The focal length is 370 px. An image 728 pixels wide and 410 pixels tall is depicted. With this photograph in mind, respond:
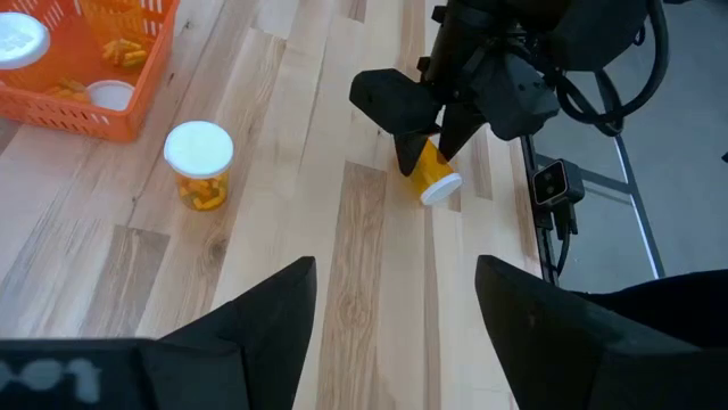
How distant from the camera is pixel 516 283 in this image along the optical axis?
8.4 cm

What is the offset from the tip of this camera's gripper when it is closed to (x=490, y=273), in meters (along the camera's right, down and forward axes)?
(0.022, -0.002, -0.014)

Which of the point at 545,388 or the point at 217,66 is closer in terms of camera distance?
the point at 545,388

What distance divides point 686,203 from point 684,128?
707 millimetres

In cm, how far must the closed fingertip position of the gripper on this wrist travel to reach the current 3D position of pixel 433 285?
25.0

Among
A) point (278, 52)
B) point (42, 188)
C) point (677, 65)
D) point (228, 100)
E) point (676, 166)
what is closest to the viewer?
point (42, 188)

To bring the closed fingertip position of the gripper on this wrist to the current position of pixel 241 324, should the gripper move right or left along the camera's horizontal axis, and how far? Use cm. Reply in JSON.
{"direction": "left", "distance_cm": 3.2}

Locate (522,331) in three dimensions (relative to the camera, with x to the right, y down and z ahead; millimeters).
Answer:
(34, 27, 80)

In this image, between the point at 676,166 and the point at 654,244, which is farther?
the point at 676,166

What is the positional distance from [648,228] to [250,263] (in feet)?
7.113

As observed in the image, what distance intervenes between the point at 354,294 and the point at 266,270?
7.7 centimetres

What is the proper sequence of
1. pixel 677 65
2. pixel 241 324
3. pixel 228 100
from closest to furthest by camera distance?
pixel 241 324
pixel 228 100
pixel 677 65

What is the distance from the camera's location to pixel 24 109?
0.265 m

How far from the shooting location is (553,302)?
0.241 ft

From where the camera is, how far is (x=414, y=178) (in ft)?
1.281

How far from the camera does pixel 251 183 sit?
332 mm

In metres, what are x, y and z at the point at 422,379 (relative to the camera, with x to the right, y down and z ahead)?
(0.046, 0.143, 0.305)

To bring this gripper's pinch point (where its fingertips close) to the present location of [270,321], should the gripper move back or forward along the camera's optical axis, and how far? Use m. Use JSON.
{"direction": "back", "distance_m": 0.040}

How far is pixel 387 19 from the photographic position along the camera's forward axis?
50.7 cm

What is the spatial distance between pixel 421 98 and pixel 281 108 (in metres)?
0.167

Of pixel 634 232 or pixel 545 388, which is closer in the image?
pixel 545 388

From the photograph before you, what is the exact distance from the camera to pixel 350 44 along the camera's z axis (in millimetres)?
459

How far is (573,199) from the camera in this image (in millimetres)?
408

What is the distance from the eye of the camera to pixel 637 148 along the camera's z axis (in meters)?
2.131

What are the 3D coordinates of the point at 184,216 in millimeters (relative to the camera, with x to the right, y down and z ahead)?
(-148, 7, 299)

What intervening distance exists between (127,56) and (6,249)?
0.627ft

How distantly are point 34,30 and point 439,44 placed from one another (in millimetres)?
287
